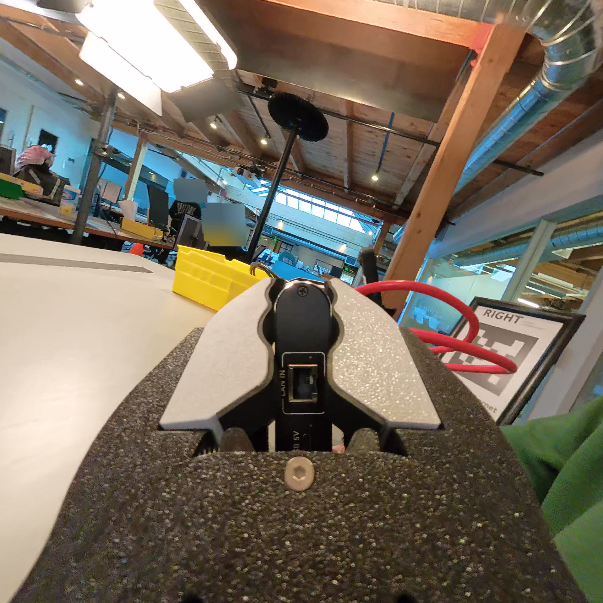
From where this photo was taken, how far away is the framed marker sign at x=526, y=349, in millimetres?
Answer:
I'd estimate 547 millimetres.
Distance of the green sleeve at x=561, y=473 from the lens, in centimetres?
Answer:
Its depth is about 26.9 centimetres.
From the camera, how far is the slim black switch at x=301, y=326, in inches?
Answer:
The depth is 4.1 inches.
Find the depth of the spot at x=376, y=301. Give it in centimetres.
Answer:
The spot at x=376, y=301 sits about 43.8 centimetres away.
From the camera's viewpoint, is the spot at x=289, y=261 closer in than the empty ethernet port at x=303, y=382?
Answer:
No
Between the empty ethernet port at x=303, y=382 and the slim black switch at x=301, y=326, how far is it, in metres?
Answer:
~0.022 metres
